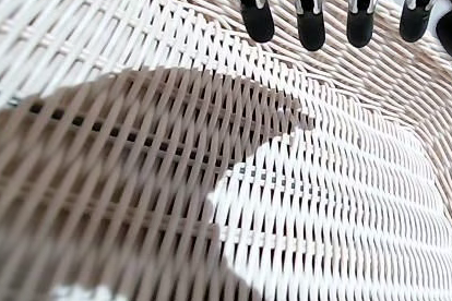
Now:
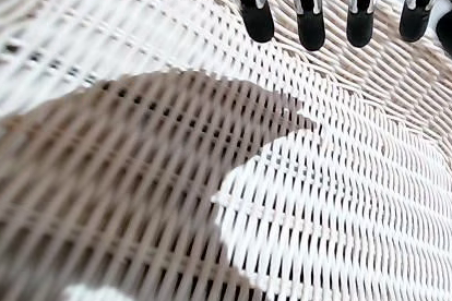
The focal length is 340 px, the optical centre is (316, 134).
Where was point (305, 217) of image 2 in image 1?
[276, 232]
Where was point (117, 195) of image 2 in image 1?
[33, 243]
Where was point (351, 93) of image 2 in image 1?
[320, 82]
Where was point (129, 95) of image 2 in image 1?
[45, 111]
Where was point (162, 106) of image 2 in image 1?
[90, 120]
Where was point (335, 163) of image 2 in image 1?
[307, 164]
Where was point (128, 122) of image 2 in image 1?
[45, 146]
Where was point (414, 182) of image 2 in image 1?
[393, 174]
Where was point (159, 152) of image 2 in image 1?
[89, 179]
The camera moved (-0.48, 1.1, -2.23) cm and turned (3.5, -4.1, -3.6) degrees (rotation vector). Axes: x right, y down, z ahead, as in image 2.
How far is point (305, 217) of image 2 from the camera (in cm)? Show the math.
In image 1: (276, 232)
Lens distortion: small
Corrected for the turn = (276, 232) rotated by (-3.5, 4.1, 3.6) degrees = (293, 252)
Shift in y = 252 − 217 = 35 px
Pixels from centre = 252 − 134 = 118 px
Depth = (focal length × move down − pixels from centre × move ahead) / shift = (340 × 1.1 − 118 × (-2.23)) / 35 = (374 − (-263.14)) / 35 = 637.14 / 35 = 18.2 cm
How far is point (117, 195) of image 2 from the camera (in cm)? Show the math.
In image 1: (33, 243)
Lens distortion: small
Corrected for the turn = (33, 243) rotated by (-3.5, 4.1, 3.6) degrees = (60, 243)
Shift in x = 60 − 117 = -57 px
Pixels from centre = 60 − 316 = -256 px
Depth = (focal length × move right − pixels from centre × move ahead) / shift = (340 × (-0.48) − (-256) × (-2.23)) / (-57) = (-163.2 − 570.88) / (-57) = -734.08 / (-57) = 12.9 cm
